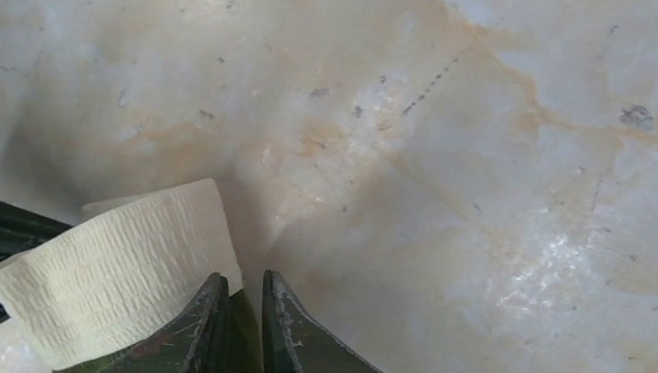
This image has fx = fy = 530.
farther of the surface at 62,125 and the surface at 568,166 = The surface at 62,125
the surface at 607,351 depth estimate = 15.8 centimeters
further back: the surface at 576,131 or the surface at 101,136 = The surface at 101,136
sensor-to-surface at 538,320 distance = 16.1 centimeters
the surface at 184,227 observed depth = 14.6 centimeters
direct distance the surface at 538,320–the surface at 101,136 = 15.7 centimeters
